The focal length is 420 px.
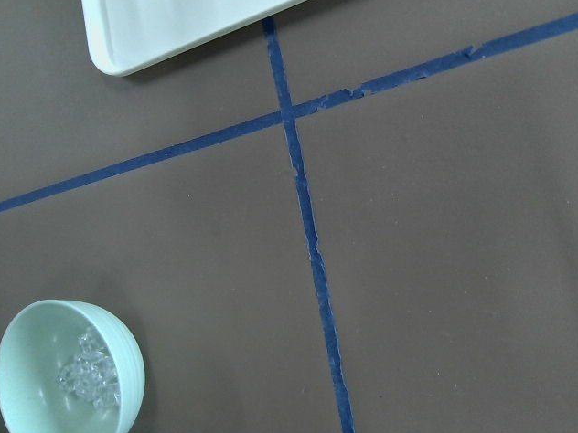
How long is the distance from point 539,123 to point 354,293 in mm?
162

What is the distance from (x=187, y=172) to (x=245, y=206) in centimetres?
6.3

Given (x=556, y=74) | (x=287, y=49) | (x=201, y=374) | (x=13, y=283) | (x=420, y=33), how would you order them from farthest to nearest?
(x=13, y=283), (x=201, y=374), (x=287, y=49), (x=420, y=33), (x=556, y=74)

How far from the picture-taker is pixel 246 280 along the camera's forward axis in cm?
33.4

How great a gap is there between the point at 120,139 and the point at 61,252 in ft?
0.415

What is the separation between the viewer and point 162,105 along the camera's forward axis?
0.365 meters

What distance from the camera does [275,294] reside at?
32.5 cm

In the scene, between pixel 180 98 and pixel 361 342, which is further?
pixel 180 98

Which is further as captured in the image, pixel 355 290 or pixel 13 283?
pixel 13 283

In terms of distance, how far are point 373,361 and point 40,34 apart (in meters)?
0.437

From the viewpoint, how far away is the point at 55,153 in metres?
0.411

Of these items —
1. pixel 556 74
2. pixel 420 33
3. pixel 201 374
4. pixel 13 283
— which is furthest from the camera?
pixel 13 283

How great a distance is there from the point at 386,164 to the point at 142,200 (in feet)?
0.698

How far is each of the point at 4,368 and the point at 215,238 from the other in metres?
0.217

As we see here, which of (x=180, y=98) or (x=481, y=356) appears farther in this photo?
(x=180, y=98)

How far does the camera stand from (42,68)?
0.419 metres

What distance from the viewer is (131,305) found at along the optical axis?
1.234 ft

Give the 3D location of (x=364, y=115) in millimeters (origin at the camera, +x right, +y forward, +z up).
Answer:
(54, 301, 72)

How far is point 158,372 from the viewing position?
1.196ft

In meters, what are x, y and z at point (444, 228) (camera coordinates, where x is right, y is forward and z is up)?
(0.104, 0.281, -0.008)

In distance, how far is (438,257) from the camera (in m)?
0.282

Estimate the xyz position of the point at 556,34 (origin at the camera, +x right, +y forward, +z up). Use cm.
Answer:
(16.5, 25.8, 11.2)

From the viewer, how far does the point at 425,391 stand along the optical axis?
285mm
